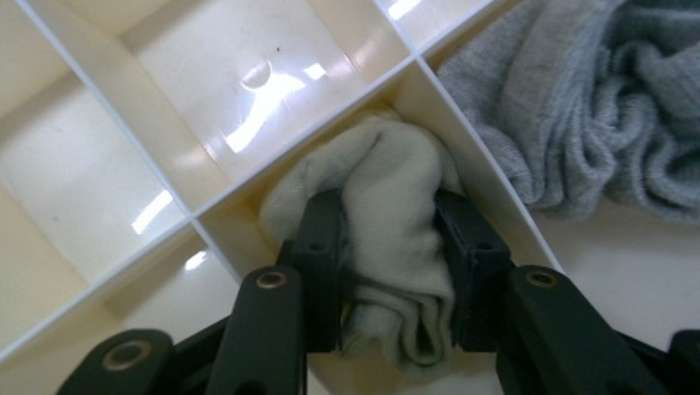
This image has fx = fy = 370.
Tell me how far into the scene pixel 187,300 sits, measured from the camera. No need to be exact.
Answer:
Roughly 12 centimeters.
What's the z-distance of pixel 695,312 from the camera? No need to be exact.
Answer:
Roughly 14 centimeters.
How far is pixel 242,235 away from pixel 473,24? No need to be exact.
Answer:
Roughly 7 centimeters.
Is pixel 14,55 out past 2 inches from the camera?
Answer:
Yes.
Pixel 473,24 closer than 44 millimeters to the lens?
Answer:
No.
